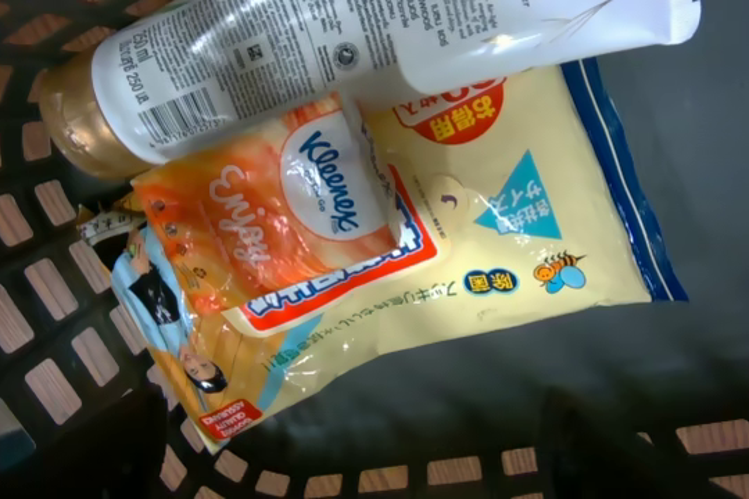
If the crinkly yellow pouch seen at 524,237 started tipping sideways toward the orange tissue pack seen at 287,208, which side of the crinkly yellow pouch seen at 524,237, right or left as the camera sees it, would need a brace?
left

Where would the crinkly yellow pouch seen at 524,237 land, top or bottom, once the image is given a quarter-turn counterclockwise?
top

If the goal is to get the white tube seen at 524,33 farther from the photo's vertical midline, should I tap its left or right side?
left

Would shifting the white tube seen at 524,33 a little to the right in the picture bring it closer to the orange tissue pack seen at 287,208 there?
no

